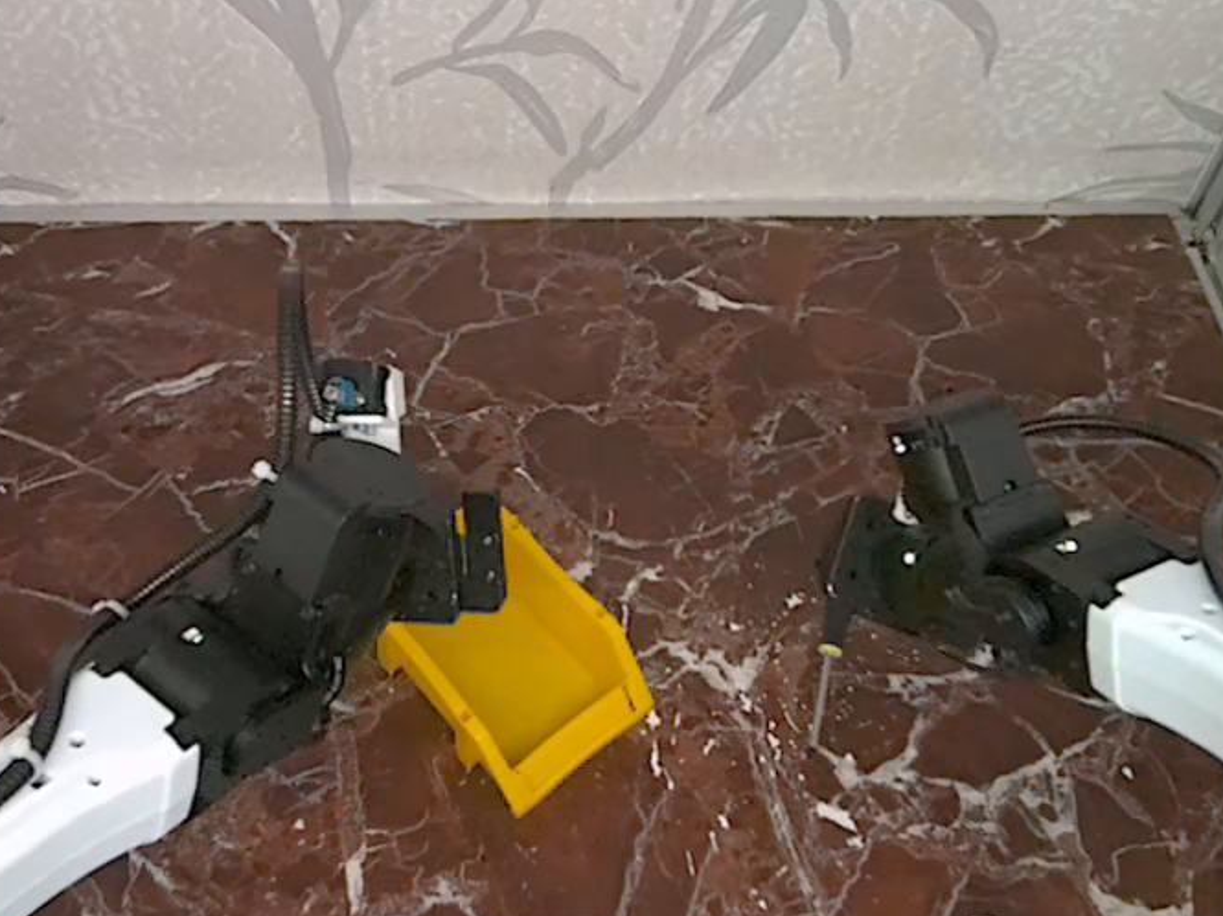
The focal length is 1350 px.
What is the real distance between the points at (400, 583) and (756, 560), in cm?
39.4
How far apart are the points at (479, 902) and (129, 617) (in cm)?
36.9
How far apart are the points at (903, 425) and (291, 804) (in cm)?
47.6
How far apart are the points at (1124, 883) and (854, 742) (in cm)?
18.3
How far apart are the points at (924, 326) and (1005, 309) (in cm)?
7.9
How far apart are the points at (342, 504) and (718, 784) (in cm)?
43.6
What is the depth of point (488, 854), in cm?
87.4
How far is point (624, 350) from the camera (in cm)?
114.4
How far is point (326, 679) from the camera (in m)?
0.61
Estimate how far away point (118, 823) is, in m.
0.53
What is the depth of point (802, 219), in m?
1.24
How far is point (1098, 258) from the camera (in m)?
1.22
